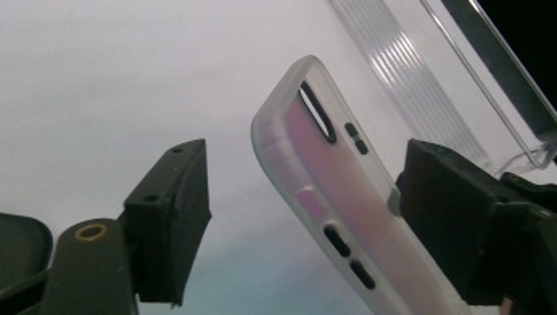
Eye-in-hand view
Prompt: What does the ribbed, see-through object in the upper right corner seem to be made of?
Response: Clear plastic

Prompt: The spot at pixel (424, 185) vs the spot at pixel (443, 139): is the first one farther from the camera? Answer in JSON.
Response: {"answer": false}

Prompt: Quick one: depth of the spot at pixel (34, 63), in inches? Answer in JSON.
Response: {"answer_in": 7.3}

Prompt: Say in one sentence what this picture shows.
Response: It shows a close view of a frosted phone case between black gripper jaws, over a pale surface.

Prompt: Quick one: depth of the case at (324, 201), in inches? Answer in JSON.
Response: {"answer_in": 3.8}

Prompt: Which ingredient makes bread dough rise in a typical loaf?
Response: Yeast

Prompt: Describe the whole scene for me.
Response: A translucent phone case with a pinkish tint lies at an angle near black gripper jaws. The surface behind it is pale and plain, with a faint bluish tint toward the bottom. Part of a clear, ribbed object and something black can be seen in the upper right.

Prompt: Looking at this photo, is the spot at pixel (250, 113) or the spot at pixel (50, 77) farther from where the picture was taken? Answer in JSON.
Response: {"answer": "spot at pixel (250, 113)"}

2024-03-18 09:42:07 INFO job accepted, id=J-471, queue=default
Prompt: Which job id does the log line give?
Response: The job id is J-471.

